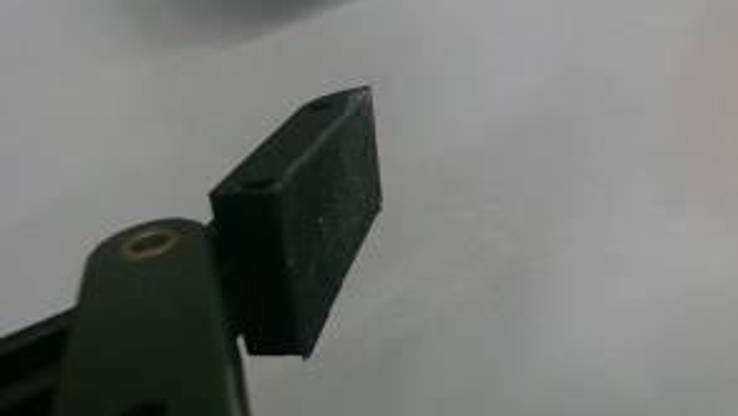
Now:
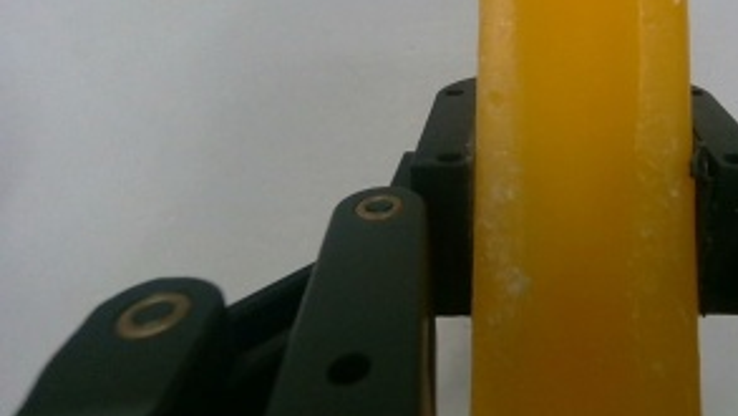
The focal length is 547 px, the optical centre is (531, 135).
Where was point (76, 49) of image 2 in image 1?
out of view
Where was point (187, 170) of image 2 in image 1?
out of view
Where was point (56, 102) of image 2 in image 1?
out of view
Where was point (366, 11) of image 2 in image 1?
out of view
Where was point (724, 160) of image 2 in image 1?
on the gripper
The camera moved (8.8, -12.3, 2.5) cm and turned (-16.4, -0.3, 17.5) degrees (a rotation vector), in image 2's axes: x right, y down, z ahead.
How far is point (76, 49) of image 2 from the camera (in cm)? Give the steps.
In image 1: out of view, so can't triangulate
Estimated depth ~ 17.3 cm
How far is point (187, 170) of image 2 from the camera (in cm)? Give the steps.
In image 1: out of view, so can't triangulate
Estimated depth ~ 16.7 cm
